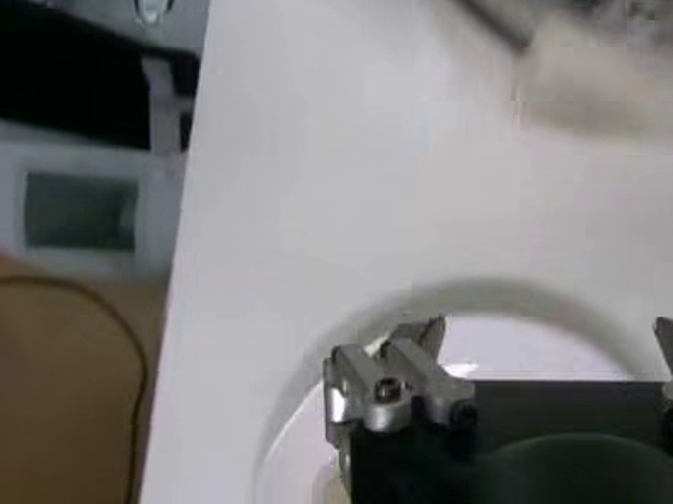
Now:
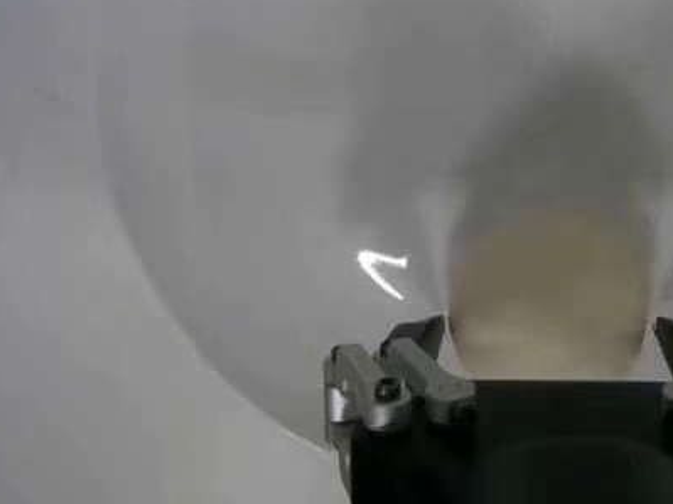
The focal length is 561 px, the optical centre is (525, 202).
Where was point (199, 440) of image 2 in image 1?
out of view
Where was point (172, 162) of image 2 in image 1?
out of view
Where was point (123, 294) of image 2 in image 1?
out of view
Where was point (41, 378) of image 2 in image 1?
out of view
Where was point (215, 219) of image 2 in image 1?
out of view
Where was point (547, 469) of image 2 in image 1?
on the gripper
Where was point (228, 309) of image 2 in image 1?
out of view
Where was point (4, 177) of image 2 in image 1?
out of view
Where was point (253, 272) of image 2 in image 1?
out of view
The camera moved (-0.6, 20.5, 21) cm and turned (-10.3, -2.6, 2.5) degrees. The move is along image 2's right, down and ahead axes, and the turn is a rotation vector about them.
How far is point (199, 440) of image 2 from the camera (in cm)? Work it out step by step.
In image 1: out of view, so can't triangulate
Estimated depth ≈ 24.8 cm
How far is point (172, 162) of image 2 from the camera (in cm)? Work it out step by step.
In image 1: out of view, so can't triangulate
Estimated depth ≈ 22.4 cm
